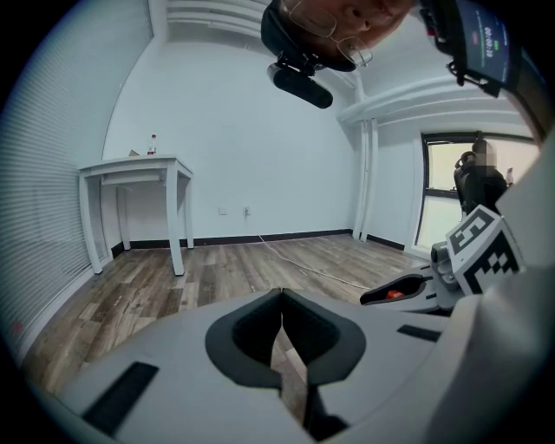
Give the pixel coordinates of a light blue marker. I can't spot any light blue marker.
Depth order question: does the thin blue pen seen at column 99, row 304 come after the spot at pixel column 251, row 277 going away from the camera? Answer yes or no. I can't find the thin blue pen in this picture.
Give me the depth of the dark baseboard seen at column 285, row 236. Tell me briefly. Estimated at 1.72 m.
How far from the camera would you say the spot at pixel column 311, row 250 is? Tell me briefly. 1.41 m or so.
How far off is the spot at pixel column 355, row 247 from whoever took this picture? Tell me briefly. 1.57 m from the camera.
